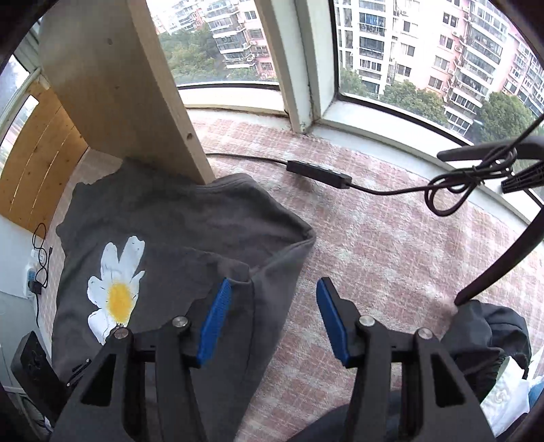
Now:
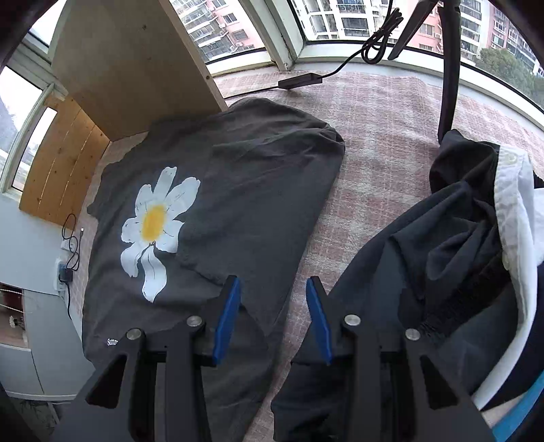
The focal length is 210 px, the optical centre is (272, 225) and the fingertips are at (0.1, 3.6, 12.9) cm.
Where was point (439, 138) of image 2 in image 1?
[457, 299]
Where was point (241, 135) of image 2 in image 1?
[222, 238]
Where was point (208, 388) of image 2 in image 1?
out of view
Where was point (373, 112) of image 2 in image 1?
[399, 248]
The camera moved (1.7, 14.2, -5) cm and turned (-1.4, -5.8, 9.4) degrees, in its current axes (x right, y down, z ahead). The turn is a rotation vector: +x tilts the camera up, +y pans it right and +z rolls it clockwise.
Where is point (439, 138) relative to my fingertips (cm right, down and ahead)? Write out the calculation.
Match in image 1: (457, 299)
Lens distortion: too large to triangulate
Depth by eye ≈ 16.5 cm
Right of the camera ≈ 18.9 cm
Down from the camera ≈ -9.8 cm
From the fingertips = (right, down, depth) - fingertips = (18.9, -9.8, 16.5) - (0.1, 3.6, 12.9) = (18.8, -13.4, 3.6) cm
Between the fingers? no
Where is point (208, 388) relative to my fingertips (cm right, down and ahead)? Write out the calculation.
Match in image 1: out of view, so can't triangulate
Depth by eye ≈ 18.2 cm
Right of the camera ≈ -7.4 cm
Down from the camera ≈ 19.2 cm
From the fingertips = (right, down, depth) - fingertips = (-7.4, 19.2, 18.2) - (0.1, 3.6, 12.9) = (-7.5, 15.6, 5.3) cm
Between the fingers? no
